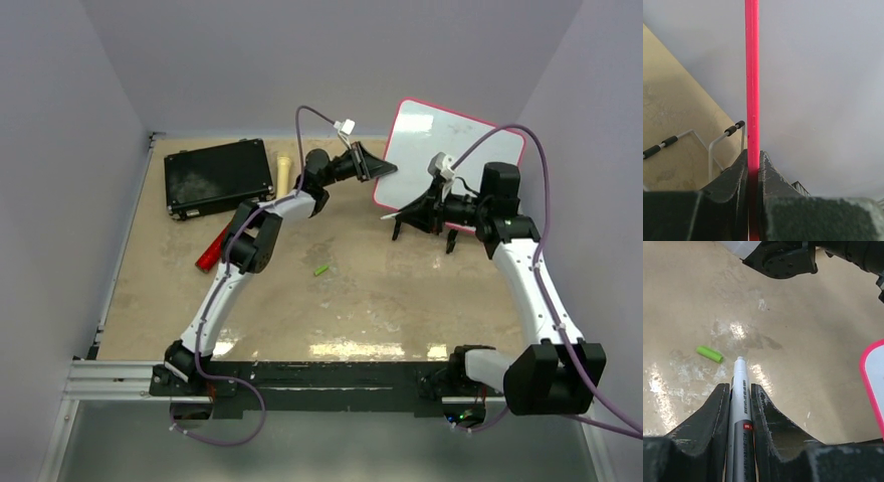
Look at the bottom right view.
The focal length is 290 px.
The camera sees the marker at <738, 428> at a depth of 11.4 cm.
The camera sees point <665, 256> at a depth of 52.3 cm.
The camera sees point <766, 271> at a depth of 34.6 cm.
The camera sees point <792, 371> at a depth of 42.0 cm.
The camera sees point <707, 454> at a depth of 6.1 cm.
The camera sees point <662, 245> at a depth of 53.5 cm.
